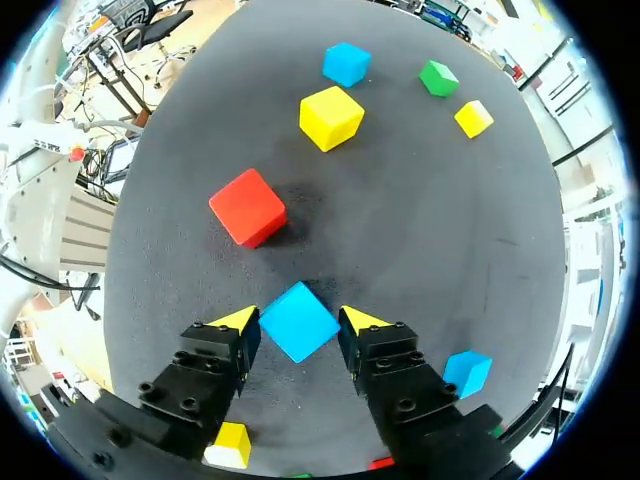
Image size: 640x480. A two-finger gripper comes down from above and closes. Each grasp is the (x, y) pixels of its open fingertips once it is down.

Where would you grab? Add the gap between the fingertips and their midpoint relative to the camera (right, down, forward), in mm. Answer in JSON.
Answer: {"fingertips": [[220, 243], [288, 189]], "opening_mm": 52, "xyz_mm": [-31, -10, 122]}

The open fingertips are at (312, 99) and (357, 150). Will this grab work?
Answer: Yes

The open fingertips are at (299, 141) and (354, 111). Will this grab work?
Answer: Yes

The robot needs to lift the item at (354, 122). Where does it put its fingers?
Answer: [[305, 92], [360, 165]]

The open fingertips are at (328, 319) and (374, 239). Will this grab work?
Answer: No

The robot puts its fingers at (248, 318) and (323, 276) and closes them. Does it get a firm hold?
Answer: Yes

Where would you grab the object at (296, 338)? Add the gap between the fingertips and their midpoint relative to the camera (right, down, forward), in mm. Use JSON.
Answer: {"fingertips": [[264, 341], [333, 286]], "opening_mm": 52, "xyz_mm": [-5, 47, 115]}

